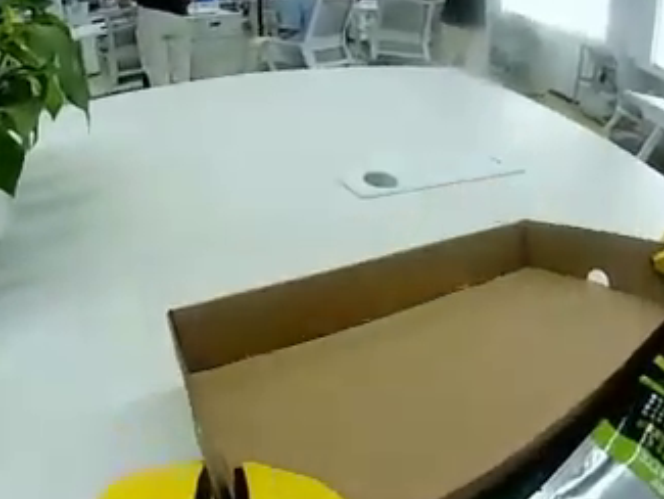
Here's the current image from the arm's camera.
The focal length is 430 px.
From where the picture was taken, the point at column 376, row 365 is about 23.0 centimetres away.
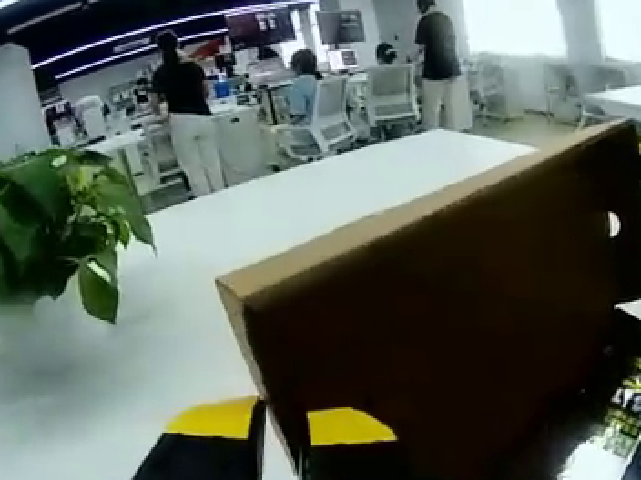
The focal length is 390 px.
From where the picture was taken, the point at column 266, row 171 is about 308.9 centimetres away.
